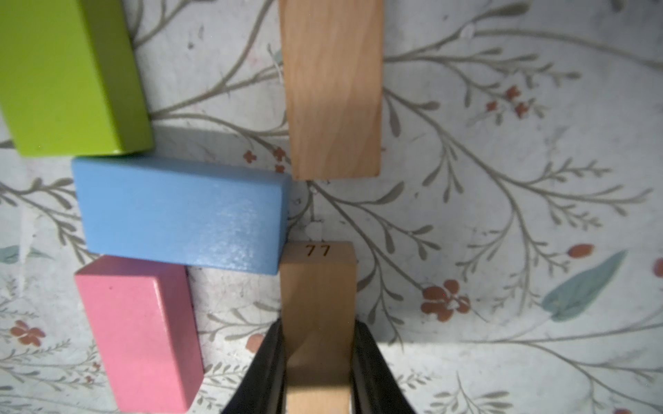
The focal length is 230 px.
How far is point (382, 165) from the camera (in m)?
0.077
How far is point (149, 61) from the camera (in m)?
0.070
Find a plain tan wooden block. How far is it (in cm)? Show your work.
Location: (330, 30)
Endpoints: (285, 90), (381, 90)
Size in pixels = 381 - 285 = 96 px
True size ≈ 2.4 cm
Distance = focal length × true size / size in pixels = 230 × 2.4 / 96 = 5.8 cm
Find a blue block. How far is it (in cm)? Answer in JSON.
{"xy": [190, 213], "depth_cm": 6.8}
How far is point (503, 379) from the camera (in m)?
0.102
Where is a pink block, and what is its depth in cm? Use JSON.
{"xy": [134, 294], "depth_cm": 7.7}
